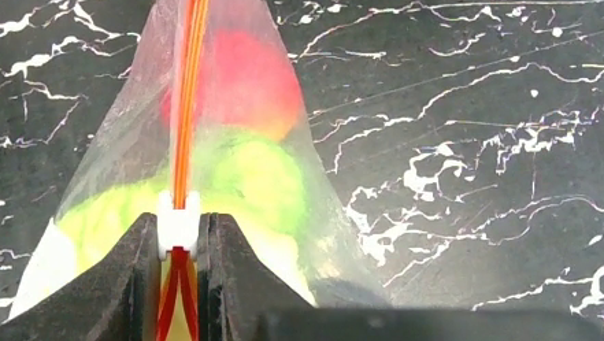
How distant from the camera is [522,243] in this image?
0.404 metres

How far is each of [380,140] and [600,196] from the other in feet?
0.474

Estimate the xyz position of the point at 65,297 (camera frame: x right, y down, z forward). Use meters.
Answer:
(-0.037, 0.020, 0.088)

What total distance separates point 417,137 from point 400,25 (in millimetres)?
82

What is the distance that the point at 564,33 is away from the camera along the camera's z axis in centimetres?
43.6

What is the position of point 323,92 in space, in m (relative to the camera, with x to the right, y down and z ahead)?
(0.013, -0.054, 0.414)

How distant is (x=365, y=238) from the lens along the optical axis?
1.302 feet

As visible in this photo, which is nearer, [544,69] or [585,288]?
[585,288]

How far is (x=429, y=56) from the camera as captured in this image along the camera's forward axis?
425mm

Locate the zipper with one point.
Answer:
(186, 92)

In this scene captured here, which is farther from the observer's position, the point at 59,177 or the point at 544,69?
the point at 544,69

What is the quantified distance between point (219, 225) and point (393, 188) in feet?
0.929

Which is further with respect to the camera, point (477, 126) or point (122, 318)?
point (477, 126)

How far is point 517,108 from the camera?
1.385 ft

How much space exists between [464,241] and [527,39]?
149 millimetres

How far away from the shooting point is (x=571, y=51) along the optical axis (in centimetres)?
43.4

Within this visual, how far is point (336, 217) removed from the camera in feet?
1.281

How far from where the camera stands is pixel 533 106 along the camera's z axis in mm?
423
